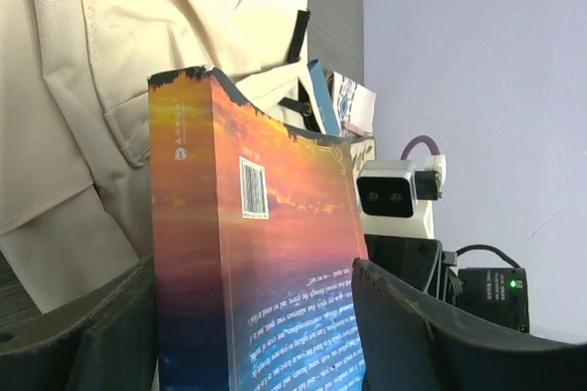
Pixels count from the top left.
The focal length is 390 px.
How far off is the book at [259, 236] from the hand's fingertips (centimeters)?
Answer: 1.3
